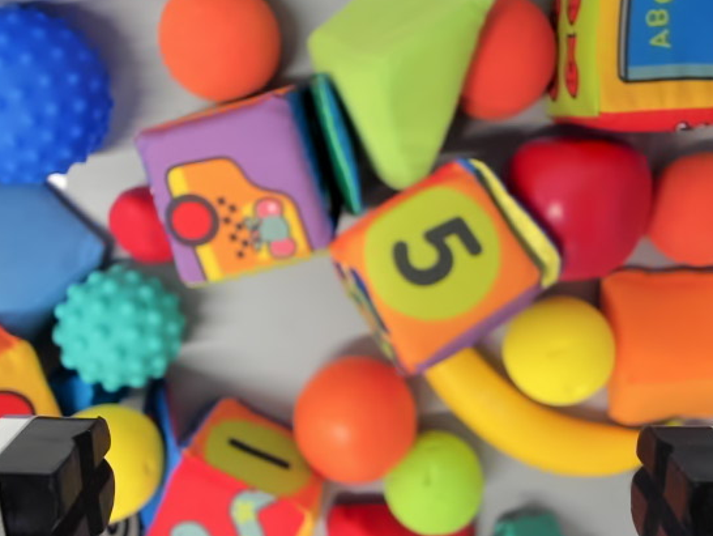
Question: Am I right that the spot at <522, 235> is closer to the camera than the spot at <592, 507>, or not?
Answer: yes

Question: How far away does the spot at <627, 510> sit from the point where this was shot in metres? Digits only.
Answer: 0.443

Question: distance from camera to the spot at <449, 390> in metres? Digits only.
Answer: 0.391

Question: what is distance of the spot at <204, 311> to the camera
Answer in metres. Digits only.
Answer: 0.414

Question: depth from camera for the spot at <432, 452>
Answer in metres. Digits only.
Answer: 0.389

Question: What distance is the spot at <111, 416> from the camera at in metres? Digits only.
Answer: 0.364

